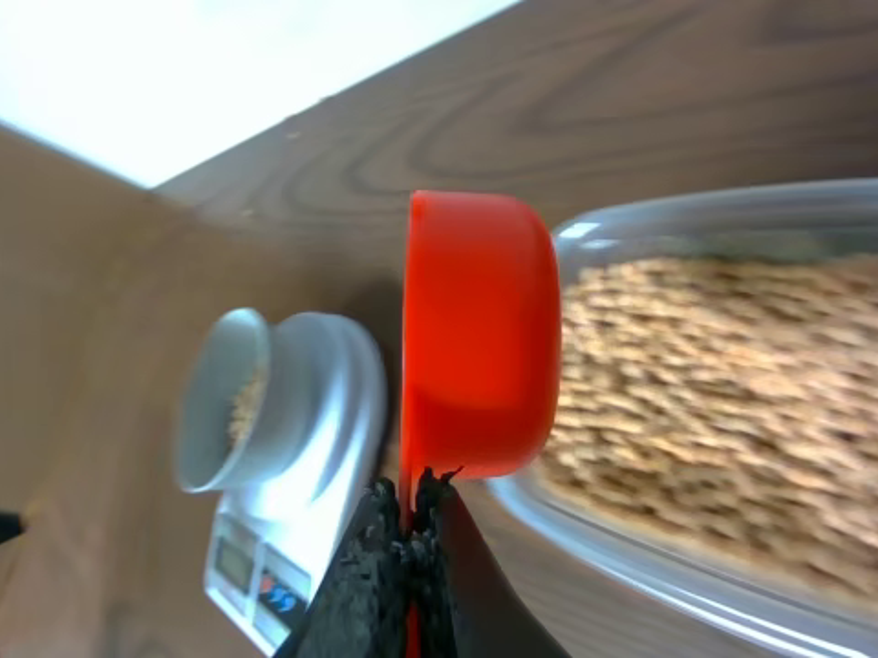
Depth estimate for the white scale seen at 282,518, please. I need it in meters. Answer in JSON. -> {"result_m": 0.380}
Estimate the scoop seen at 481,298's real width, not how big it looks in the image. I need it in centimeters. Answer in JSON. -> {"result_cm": 2.7}
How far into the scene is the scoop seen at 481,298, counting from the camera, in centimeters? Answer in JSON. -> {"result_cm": 10.0}
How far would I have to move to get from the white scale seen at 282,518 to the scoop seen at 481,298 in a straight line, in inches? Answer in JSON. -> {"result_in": 12.6}
